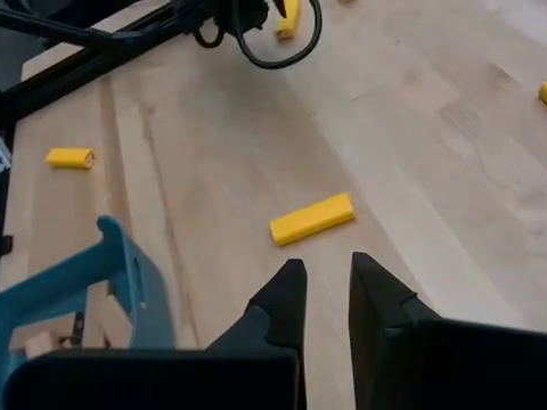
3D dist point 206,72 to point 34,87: 328 mm
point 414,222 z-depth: 317 mm
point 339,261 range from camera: 319 mm
